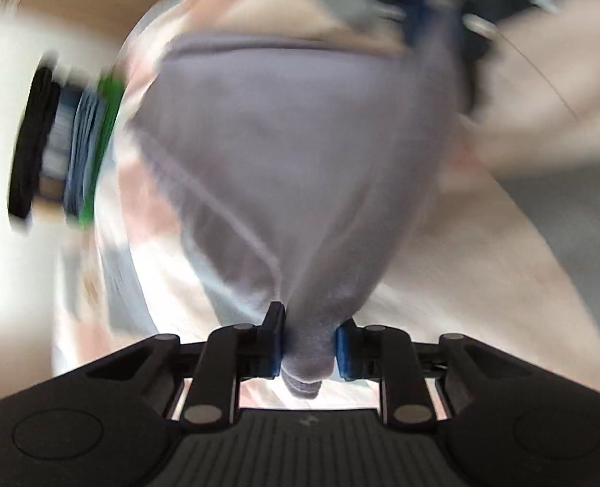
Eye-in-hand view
1. How far off is the folded grey garment at (296, 150) from the spot at (274, 3)?
14.2 cm.
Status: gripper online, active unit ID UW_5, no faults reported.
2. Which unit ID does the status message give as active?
The active unit ID is UW_5.
3. I'd like the distance from the camera to the spot at (274, 3).
24.2 cm.
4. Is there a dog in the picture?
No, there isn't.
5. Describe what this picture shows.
A black two-fingered gripper is pinching a piece of grey cloth above a patterned fabric surface in pink, cream and grey, with a row of dark, blue and green items in the upper left.
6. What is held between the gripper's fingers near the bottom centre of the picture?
It is a piece of grey cloth.
7. From where the camera stands, is the folded grey garment at (296, 150) or the spot at (471, 129) closer?
The spot at (471, 129).
8. Which sits closer to the camera, the spot at (93, 31) or the spot at (180, 140), in this frame?
The spot at (180, 140).
